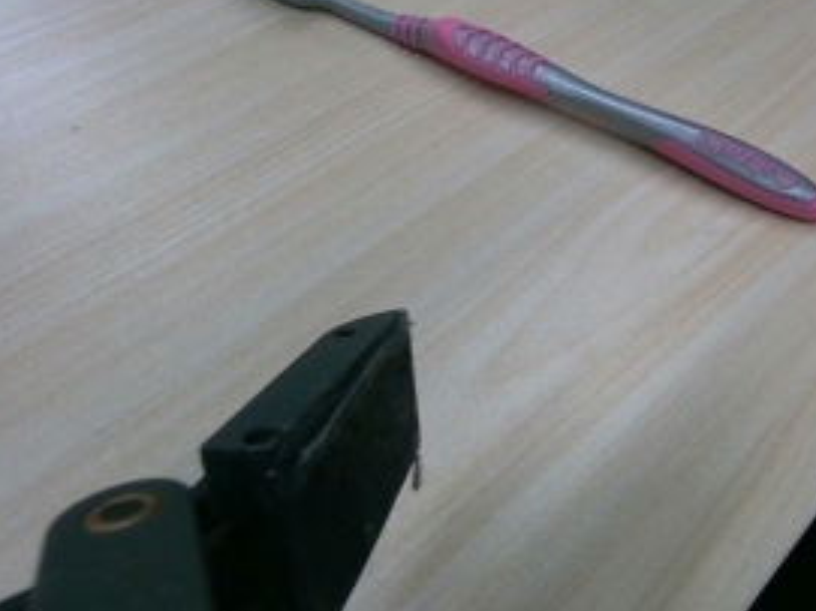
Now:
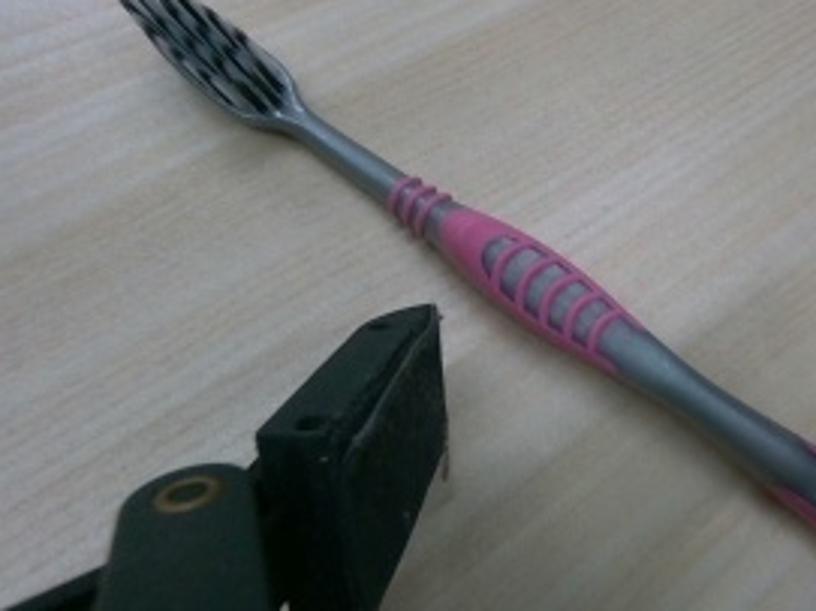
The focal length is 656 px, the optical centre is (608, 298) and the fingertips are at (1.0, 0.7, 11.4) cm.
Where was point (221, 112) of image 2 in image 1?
[277, 3]
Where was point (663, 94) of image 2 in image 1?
out of view
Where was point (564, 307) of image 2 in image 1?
[508, 59]
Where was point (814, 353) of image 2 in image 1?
[681, 96]
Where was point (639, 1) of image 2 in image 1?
out of view
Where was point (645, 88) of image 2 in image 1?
out of view
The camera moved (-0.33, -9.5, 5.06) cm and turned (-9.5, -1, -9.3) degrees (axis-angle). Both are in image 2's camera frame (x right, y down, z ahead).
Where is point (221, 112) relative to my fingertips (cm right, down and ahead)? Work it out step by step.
Match in image 1: (277, 3)
Lens distortion: small
Without the rotation = (277, 3) rotated by (9.5, 1, 9.3) degrees = (324, -192)
Disparity in y = -192 - 112 = -304 px
Pixels from centre = -192 - 298 = -490 px
Depth = (focal length * move down - pixels from centre * move ahead) / disparity = (656 * (-9.5) - (-490) * 5.06) / (-304) = (-6232 - (-2479.4)) / (-304) = -3752.6 / (-304) = 12.3 cm
Right of the camera = (x - centre x) * depth / focal length = (221 - 608) * 12.3 / 656 = -7.3 cm
Down from the camera = (y - centre y) * depth / focal length = (112 - 298) * 12.3 / 656 = -3.5 cm
From the fingertips = (right, down, depth) - fingertips = (-7.3, -3.5, 12.3) - (1.0, 0.7, 11.4) = (-8.3, -4.2, 0.9) cm
Would the fingertips close on that exact spot? no
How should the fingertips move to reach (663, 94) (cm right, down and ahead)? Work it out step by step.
Match in image 1: out of view, so can't triangulate
Estimated depth: about 14.1 cm
Right of the camera = (x - centre x) * depth / focal length = (663 - 608) * 14.1 / 656 = 1.2 cm
Down from the camera = (y - centre y) * depth / focal length = (94 - 298) * 14.1 / 656 = -4.4 cm
From the fingertips = (right, down, depth) - fingertips = (1.2, -4.4, 14.1) - (1.0, 0.7, 11.4) = (0.2, -5.1, 2.7) cm
Would the fingertips close on that exact spot? no
